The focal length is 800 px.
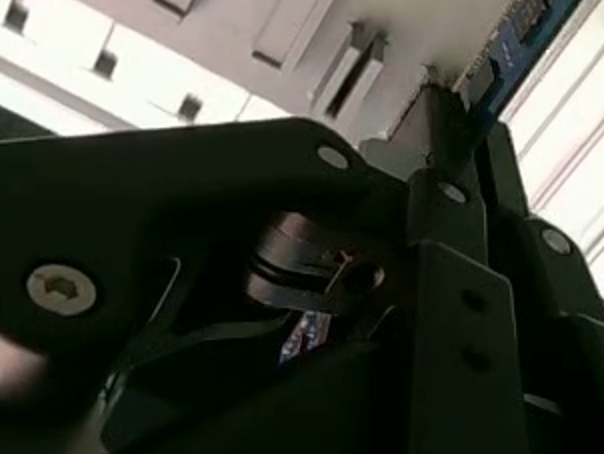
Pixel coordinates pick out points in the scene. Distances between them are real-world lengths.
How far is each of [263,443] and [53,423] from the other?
0.80 inches

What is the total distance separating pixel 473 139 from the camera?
0.148 metres

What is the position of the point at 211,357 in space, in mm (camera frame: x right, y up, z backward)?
(-12, -17, -106)

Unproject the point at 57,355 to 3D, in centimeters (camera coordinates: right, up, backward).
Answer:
(-2.1, -1.1, -7.3)

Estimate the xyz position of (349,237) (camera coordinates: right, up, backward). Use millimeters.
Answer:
(7, -1, -111)

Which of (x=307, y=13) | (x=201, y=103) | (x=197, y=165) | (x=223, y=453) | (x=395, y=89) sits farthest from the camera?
(x=201, y=103)

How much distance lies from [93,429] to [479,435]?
37 mm

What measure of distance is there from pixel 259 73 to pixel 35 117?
0.107 meters

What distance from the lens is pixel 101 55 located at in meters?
0.349

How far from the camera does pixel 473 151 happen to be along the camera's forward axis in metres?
0.145

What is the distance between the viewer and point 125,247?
86mm

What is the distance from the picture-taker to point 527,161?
351 mm

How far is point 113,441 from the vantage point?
3.24 inches

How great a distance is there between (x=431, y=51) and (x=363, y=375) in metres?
0.256

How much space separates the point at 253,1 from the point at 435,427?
27.1cm

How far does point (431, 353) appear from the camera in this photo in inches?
3.30

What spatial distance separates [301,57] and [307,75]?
0.053 feet

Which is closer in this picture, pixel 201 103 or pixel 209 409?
pixel 209 409

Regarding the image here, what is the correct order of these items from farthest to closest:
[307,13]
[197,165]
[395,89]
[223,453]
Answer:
[395,89], [307,13], [197,165], [223,453]

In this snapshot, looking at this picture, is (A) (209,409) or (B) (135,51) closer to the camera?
(A) (209,409)

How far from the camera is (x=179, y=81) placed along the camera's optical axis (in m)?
0.351

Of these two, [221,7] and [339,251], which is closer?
[339,251]

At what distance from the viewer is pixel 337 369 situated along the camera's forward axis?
8.7cm
